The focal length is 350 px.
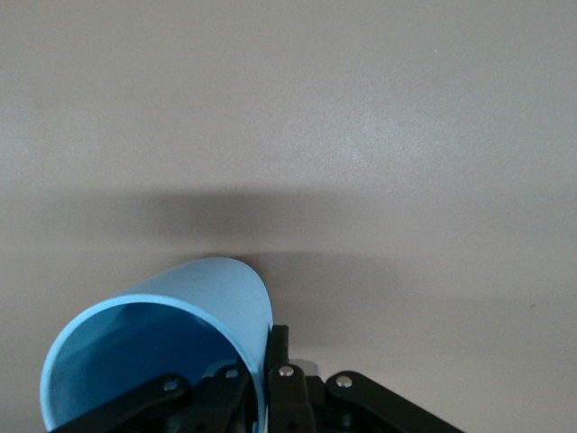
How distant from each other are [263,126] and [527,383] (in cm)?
23.4

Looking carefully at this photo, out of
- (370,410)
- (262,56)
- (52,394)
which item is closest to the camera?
(370,410)

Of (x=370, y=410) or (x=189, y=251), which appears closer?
(x=370, y=410)

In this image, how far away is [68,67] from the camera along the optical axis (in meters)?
0.21

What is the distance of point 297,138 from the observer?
0.685 ft

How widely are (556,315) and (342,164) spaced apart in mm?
164

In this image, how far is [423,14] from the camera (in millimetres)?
195

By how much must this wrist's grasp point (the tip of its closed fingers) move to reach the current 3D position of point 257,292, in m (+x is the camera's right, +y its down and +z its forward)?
(-0.007, -0.020, 0.020)

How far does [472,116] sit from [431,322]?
0.419 ft

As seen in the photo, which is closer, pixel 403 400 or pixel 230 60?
pixel 403 400

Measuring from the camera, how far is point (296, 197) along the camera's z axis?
214mm

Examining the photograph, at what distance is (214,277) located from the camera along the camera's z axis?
158 mm

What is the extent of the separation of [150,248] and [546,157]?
0.25 metres

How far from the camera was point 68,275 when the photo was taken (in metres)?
0.23

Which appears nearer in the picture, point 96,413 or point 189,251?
point 96,413

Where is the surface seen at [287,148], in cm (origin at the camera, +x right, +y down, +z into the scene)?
(-0.2, -4.2, 21.0)

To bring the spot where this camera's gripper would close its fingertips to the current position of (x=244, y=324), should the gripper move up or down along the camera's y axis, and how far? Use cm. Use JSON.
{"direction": "up", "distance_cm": 2.0}

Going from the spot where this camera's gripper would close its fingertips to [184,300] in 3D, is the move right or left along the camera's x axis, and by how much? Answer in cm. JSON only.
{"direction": "left", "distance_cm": 2.6}

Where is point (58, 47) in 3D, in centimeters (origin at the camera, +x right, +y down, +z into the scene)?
(-14.0, -10.3, 20.8)

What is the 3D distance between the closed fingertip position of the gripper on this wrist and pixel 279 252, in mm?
67

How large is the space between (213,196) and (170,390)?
0.13 m

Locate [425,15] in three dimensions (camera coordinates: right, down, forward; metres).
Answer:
(0.076, -0.114, 0.195)

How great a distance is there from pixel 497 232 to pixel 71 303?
0.28 metres

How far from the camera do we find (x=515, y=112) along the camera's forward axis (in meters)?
0.20

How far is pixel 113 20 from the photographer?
0.20 m

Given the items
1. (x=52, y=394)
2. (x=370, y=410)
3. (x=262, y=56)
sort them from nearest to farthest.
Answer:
(x=370, y=410), (x=52, y=394), (x=262, y=56)

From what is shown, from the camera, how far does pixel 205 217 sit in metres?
0.22
